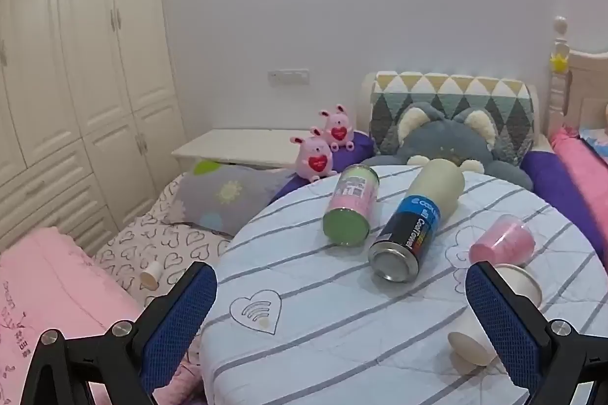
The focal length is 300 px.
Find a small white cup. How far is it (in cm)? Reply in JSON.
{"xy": [151, 275], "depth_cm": 87.3}
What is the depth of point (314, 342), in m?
0.277
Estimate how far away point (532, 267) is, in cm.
32.7
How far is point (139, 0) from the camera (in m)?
1.353
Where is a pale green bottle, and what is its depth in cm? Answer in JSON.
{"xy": [437, 181], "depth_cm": 43.4}
